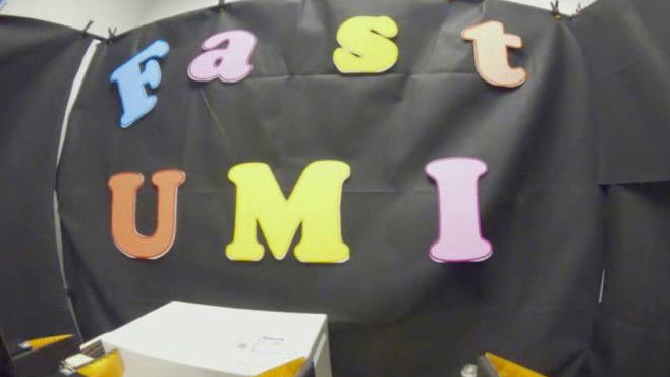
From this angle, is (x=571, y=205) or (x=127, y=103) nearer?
(x=571, y=205)

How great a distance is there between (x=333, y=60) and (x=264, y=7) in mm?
412

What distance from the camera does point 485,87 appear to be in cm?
85.5

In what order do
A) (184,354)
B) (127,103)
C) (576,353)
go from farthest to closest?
(127,103)
(576,353)
(184,354)

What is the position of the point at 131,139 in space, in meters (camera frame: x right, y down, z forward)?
(-0.666, -0.207, 0.911)

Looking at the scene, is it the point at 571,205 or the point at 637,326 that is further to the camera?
the point at 571,205

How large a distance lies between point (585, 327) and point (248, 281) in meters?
1.02

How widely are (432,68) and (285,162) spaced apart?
1.740ft

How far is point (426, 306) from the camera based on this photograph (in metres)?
0.79

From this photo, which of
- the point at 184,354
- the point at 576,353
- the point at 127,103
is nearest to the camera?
the point at 184,354

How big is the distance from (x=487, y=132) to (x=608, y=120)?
39.4 centimetres

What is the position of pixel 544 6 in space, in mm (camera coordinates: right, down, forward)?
(735, -848, 883)

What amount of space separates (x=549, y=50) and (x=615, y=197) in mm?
576

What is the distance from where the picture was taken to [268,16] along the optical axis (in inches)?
39.41

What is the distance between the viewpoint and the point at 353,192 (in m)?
0.88

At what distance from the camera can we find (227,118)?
95.6 cm

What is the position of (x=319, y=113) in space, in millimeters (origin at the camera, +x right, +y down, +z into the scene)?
(-50, -246, 928)

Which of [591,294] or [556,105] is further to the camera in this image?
[556,105]

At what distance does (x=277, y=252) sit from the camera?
0.89 metres

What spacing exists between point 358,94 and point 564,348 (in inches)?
41.45

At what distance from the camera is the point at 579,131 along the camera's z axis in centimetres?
76.3

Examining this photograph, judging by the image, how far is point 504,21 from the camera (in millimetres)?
883

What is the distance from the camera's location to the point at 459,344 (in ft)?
2.47
